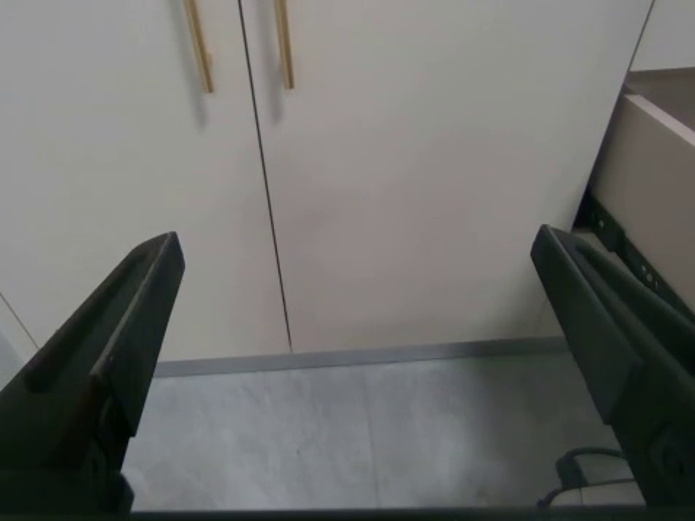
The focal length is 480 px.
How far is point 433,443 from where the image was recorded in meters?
0.762

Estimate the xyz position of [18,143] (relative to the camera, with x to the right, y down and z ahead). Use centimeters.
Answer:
(-35.1, -12.5, 48.7)

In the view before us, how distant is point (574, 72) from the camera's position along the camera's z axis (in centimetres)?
50.7

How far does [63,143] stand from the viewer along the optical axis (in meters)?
0.494

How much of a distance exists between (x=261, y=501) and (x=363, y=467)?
16.1 centimetres

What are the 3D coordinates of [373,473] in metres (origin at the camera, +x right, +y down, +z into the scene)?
(0.039, 0.327, 0.726)

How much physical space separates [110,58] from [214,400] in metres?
0.565

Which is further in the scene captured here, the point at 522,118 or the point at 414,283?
the point at 414,283

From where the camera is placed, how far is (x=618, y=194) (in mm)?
574

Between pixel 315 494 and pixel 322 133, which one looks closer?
pixel 322 133

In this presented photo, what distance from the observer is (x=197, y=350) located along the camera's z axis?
0.733m

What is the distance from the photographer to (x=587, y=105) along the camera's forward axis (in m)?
0.535

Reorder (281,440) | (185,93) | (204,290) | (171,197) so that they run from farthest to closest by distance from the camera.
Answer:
(281,440) > (204,290) > (171,197) > (185,93)

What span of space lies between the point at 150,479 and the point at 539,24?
2.590 feet

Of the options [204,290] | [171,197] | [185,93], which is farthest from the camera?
[204,290]

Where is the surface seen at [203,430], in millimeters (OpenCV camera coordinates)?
(-239, 280, 768)

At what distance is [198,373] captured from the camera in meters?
0.838

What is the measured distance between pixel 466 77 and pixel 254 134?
231 millimetres

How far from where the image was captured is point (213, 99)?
1.582ft

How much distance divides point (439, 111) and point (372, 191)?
4.69 inches

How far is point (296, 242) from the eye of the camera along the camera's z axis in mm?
614

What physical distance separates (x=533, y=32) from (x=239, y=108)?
0.304 metres
